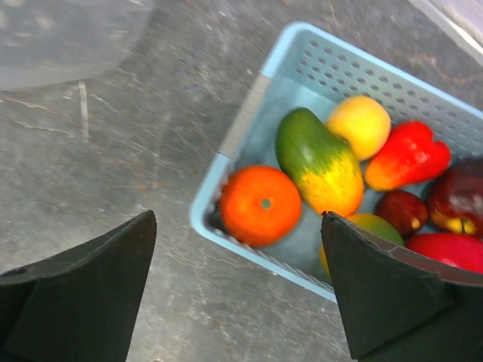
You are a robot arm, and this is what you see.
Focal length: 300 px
claw tip to the yellow fruit located at (359, 120) distance ... 193 mm
side shift to align with the green-yellow oval fruit located at (319, 162) ... right by 74 mm
the green-yellow oval fruit located at (319, 162) forward separation from fingertips along the approach axis ... 104 mm
